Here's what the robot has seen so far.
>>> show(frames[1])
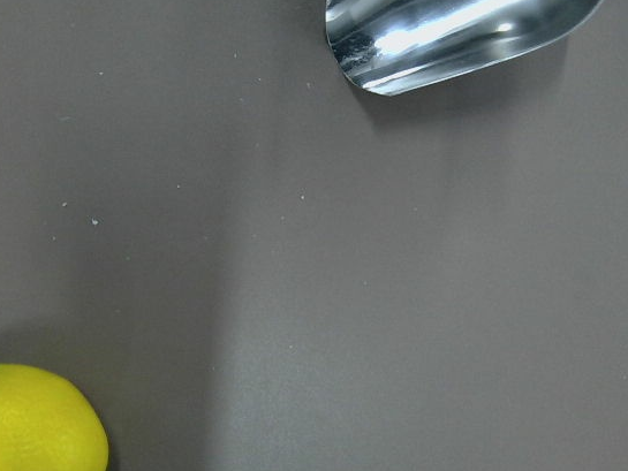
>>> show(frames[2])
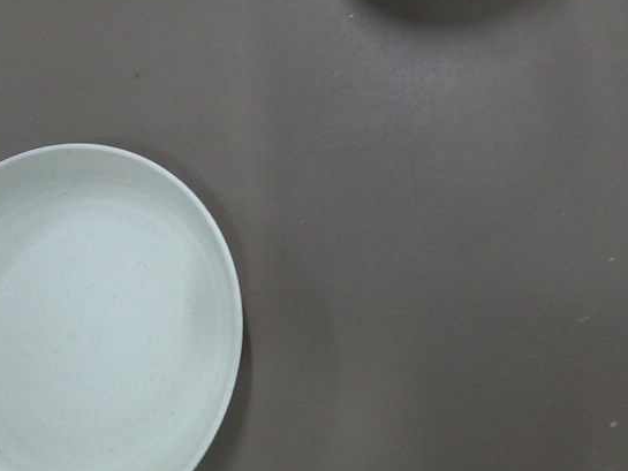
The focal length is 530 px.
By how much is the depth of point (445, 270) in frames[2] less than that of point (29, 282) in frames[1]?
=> 4.3 cm.
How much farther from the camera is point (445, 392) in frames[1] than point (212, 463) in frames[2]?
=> 5.3 cm.
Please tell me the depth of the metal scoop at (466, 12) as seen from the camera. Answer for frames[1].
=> 28.0 cm.
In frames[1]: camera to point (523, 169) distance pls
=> 31.0 cm.
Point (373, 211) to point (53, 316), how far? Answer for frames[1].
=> 19.7 cm.
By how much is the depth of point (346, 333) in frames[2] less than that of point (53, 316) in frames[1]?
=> 4.3 cm.
